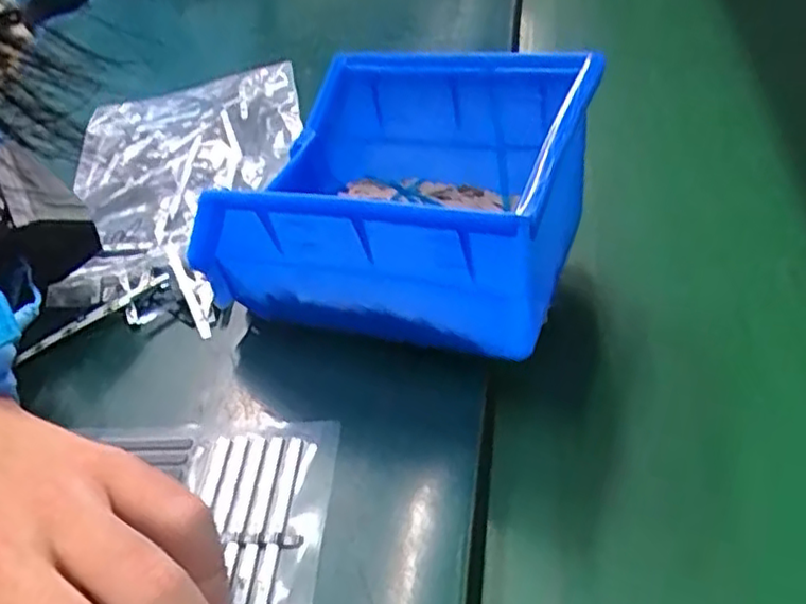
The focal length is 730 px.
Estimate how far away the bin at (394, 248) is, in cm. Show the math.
Edge pixels: (197, 201), (584, 199)
Actual span: about 15.7 cm
Span in pixels = sqrt((584 - 197)^2 + (201 - 199)^2) = 387 px
Distance from the camera = focal length * actual span / span in pixels = 730 * 15.7 / 387 = 29.6 cm
